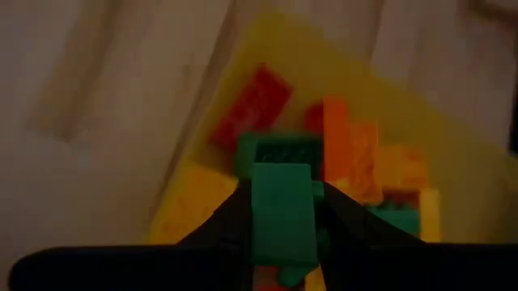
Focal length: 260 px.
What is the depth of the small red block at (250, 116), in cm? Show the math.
Physical span: about 6.3 cm
Endpoints: (228, 149), (278, 77)
Span in pixels = sqrt((278 - 228)^2 + (149 - 77)^2) = 88 px
Depth = focal length * physical span / span in pixels = 260 * 6.3 / 88 = 18.6 cm
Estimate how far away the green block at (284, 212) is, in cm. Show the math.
Physical span: about 3.2 cm
Endpoints: (284, 163), (284, 265)
Span in pixels = 265 - 163 = 102 px
Depth = focal length * physical span / span in pixels = 260 * 3.2 / 102 = 8.2 cm
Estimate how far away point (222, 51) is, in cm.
20.6
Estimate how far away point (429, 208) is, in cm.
20.5
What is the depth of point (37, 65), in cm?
16.9
